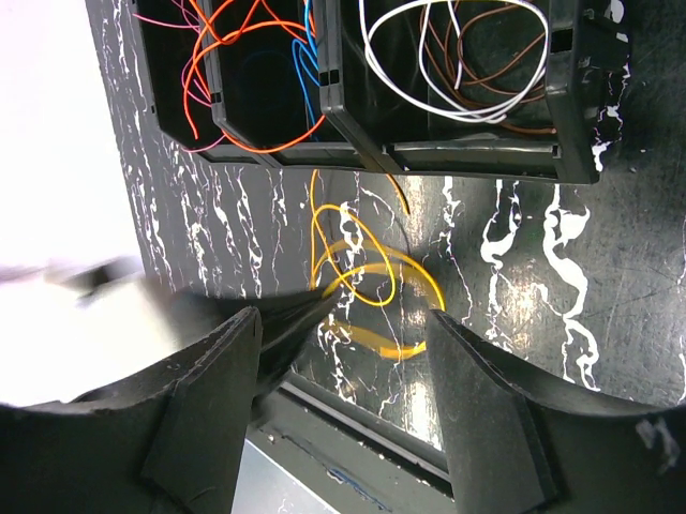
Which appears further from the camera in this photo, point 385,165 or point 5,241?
point 5,241

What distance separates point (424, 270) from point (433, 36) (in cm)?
15.4

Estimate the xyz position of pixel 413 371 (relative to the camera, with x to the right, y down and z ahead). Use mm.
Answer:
(54, 90, 346)

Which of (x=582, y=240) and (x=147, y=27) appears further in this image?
(x=147, y=27)

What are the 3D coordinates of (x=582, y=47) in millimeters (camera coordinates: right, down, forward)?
(80, -73, 141)

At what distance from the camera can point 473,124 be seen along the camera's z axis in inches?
9.76

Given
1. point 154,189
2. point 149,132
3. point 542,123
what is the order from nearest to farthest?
point 542,123 < point 149,132 < point 154,189

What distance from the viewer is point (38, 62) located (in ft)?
2.136

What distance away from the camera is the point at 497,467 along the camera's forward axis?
0.078 m

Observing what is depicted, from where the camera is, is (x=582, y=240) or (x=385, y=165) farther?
(x=385, y=165)

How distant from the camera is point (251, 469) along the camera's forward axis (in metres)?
0.642

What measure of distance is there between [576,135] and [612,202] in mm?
69

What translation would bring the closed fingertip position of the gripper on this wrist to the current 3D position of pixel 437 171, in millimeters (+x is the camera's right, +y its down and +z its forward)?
(54, -71, 91)

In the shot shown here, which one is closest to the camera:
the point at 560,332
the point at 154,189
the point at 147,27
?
the point at 560,332

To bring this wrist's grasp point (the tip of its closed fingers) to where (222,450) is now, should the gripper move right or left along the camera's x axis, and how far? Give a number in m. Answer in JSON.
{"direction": "left", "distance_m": 0.029}

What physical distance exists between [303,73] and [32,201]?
591 millimetres

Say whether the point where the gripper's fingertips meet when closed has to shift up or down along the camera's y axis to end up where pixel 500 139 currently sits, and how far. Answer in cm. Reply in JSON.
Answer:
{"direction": "up", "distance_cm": 7.8}

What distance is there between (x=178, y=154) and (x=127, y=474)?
1.792ft

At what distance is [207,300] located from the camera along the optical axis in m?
0.242

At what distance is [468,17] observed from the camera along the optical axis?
0.235 metres

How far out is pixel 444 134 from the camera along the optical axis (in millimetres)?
264

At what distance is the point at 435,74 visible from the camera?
0.255m

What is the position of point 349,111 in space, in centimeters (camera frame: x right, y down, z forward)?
(0.1, -7.9, 22.1)

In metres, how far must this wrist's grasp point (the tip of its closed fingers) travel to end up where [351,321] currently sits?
0.238

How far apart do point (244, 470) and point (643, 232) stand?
651 mm

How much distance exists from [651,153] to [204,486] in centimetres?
22.8

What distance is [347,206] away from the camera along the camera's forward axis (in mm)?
349
